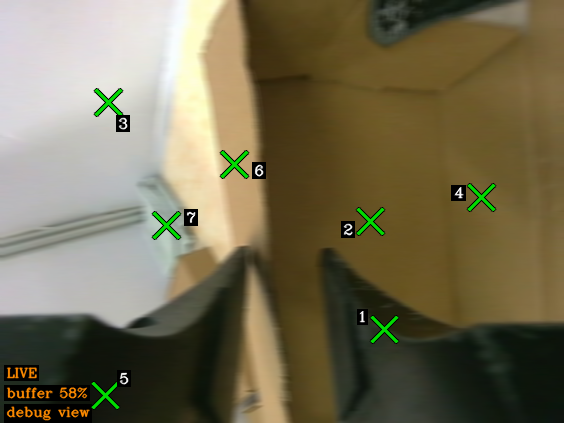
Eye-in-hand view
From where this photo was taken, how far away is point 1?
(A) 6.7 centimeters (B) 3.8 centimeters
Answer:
(A)
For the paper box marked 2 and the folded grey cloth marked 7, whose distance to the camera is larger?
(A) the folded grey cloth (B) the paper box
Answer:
(A)
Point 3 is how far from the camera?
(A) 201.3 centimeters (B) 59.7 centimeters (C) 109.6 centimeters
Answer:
(B)
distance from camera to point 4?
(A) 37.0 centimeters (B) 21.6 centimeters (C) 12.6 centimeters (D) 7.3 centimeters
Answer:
(B)
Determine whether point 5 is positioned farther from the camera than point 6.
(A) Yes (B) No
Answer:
(B)
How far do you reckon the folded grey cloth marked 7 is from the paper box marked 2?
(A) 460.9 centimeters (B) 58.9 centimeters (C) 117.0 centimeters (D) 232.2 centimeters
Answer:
(B)
